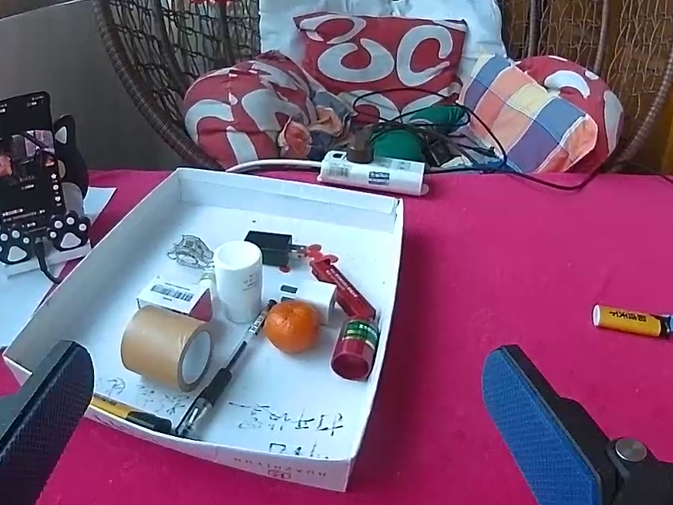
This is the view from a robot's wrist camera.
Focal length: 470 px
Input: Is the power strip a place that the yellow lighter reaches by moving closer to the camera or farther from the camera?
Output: Farther.
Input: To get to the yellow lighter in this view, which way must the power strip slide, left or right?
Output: Right.
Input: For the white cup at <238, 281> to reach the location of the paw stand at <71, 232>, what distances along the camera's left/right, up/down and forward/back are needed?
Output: Left 0.176 m, up 0.032 m, forward 0.086 m.
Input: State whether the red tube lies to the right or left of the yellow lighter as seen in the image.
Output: Left.
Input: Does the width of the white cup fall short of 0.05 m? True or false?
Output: True.
